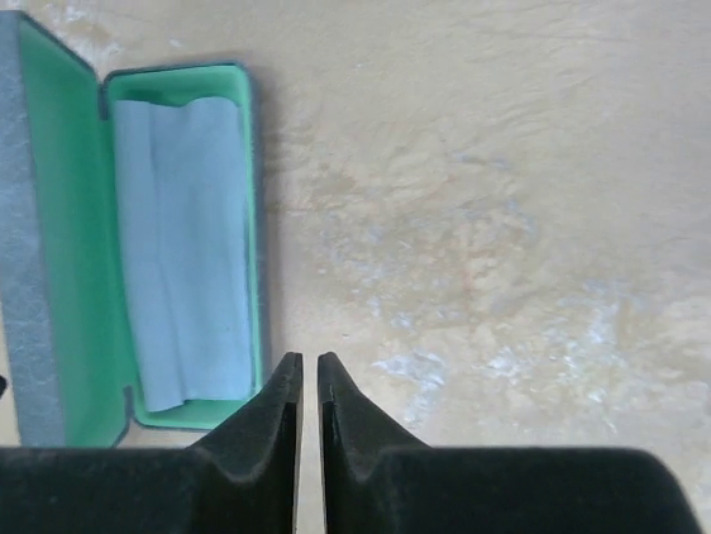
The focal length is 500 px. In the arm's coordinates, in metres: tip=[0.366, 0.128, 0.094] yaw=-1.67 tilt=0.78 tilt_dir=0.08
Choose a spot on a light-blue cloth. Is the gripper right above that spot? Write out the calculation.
Light-blue cloth: at (181, 163)
Spot straight below the gripper: (343, 322)
Offset right in the picture: about -0.070 m
Offset up in the picture: about 0.071 m
Picture right, in the arm's axes = (cos(yaw), sin(yaw)) = (cos(-1.67), sin(-1.67)) = (-0.099, -0.995)
Picture up, in the arm's axes = (-sin(yaw), cos(yaw)) = (0.995, -0.099)
Move = offset right * picture right + offset up * picture up = -0.070 * (-0.099, -0.995) + 0.071 * (0.995, -0.099) = (0.078, 0.063) m
New position = tip + move = (0.366, 0.128) + (0.078, 0.063) = (0.444, 0.191) m
Length of the move = sqrt(0.078^2 + 0.063^2) = 0.100 m
Lined up (within 0.02 m)? 0.100 >= 0.02, so no
